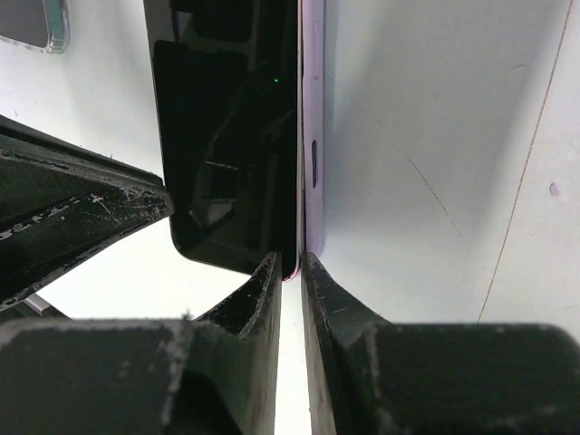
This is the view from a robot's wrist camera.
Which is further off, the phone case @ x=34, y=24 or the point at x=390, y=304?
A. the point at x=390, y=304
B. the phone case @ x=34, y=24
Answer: B
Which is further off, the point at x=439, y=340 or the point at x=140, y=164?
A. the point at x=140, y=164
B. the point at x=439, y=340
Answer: A
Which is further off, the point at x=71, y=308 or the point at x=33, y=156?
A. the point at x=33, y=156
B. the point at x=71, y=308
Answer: B
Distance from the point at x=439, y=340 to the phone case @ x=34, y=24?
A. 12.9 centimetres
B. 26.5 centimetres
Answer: B
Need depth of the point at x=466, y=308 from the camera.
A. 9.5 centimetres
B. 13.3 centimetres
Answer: B
